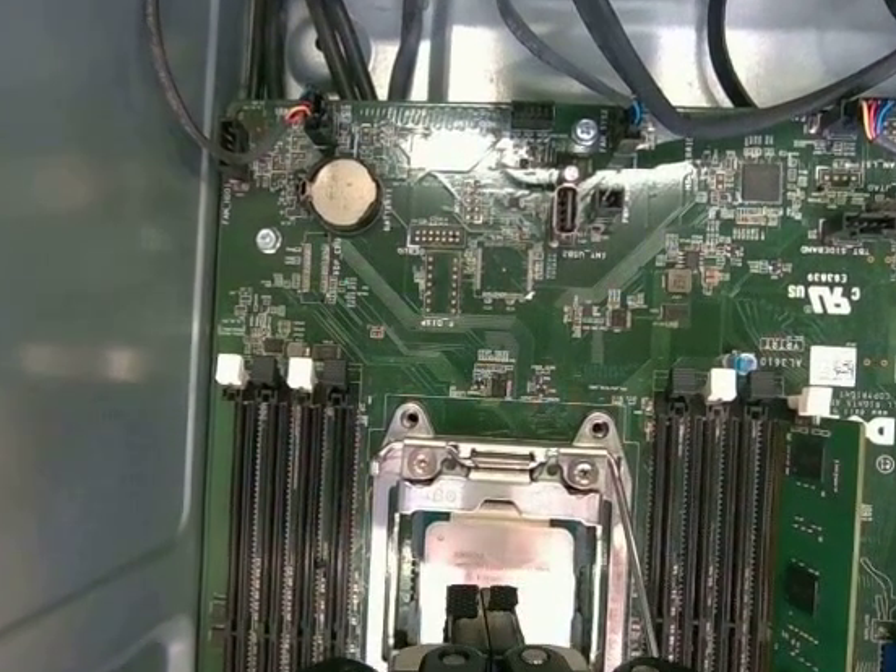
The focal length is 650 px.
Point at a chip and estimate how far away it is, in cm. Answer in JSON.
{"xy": [760, 177], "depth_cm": 18.7}
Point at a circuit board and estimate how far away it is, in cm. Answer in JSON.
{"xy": [518, 268], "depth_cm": 19.2}
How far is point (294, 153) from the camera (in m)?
0.20
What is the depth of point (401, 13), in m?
0.21
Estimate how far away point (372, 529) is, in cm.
19.2
